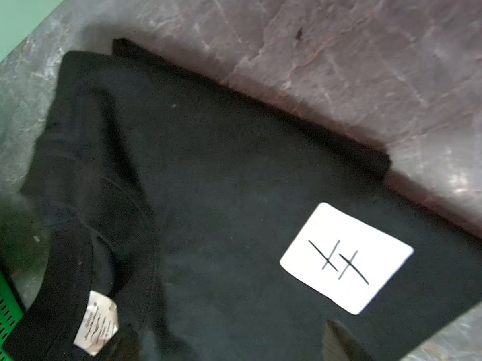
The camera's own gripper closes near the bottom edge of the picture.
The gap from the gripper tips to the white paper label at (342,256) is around 3.1 in.
